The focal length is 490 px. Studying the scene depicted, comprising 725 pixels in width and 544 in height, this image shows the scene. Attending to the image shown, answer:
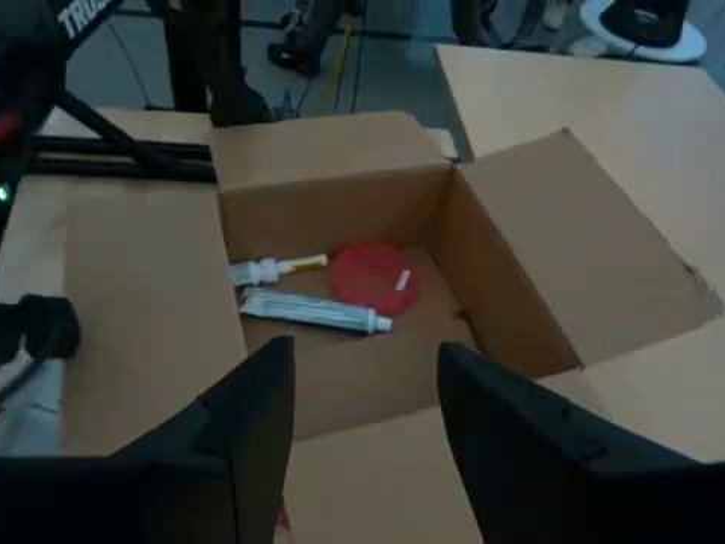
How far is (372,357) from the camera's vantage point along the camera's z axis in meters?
0.630

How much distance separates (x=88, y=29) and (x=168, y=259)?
8.66 inches

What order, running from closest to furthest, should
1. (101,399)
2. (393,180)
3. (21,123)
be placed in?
(21,123)
(101,399)
(393,180)

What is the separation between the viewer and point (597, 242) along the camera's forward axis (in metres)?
0.581

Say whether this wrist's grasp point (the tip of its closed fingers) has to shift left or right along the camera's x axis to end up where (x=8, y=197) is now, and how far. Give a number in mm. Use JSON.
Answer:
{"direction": "left", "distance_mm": 228}

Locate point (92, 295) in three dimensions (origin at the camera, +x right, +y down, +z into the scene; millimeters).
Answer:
(-250, 22, 437)

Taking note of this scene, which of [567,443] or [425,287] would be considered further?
[425,287]

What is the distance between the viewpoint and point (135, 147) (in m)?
0.745

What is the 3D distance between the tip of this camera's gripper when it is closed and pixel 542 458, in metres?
0.048

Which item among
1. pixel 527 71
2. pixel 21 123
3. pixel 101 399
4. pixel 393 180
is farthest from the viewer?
pixel 527 71

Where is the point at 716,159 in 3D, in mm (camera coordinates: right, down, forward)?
(744, -238, 1093)

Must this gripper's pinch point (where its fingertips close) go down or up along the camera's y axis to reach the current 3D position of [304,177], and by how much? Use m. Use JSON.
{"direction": "up", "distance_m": 0.136}

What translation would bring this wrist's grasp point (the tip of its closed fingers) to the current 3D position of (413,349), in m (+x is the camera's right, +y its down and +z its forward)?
(0.062, 0.082, 0.538)

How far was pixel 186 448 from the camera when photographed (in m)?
0.059

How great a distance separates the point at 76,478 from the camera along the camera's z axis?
3.4 cm

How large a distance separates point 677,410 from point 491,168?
1.343ft

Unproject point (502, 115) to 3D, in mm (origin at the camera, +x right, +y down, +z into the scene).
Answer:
(293, -331, 1069)

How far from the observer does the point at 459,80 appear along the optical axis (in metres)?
1.132

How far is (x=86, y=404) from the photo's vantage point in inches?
14.62

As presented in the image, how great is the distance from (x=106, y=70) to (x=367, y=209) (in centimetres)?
202.4

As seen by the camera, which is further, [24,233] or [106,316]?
[24,233]

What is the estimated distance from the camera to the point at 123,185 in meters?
0.767

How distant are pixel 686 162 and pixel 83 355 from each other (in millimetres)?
1164

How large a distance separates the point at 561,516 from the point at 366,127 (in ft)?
2.214

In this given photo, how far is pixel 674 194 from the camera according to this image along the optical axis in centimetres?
99.1

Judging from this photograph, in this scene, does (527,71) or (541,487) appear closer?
(541,487)

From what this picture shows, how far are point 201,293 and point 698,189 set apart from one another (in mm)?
993
